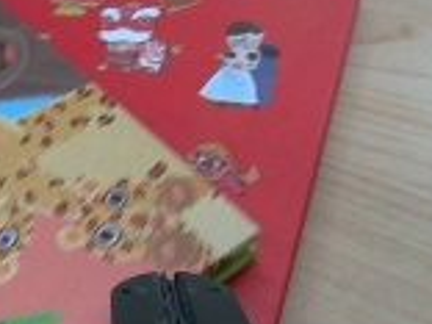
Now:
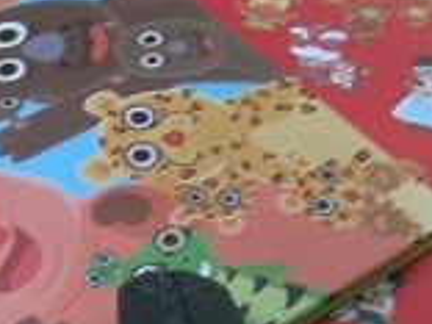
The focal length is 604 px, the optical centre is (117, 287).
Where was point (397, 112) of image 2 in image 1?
[205, 90]
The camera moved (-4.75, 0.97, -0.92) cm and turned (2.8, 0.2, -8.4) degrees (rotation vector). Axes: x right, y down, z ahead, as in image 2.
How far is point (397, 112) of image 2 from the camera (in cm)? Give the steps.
Same point in image 1: (205, 90)
Lens distortion: small
With the camera's turn undone = (205, 90) rotated by (-2.8, -0.2, 8.4) degrees = (227, 137)
Shift in x = 227 - 397 = -170 px
Pixels from centre = 227 - 117 = 110 px
Depth = (focal length × move right - pixels from centre × move ahead) / shift = (604 × (-4.75) - 110 × (-0.92)) / (-170) = (-2869 - (-101.2)) / (-170) = -2767.8 / (-170) = 16.3 cm
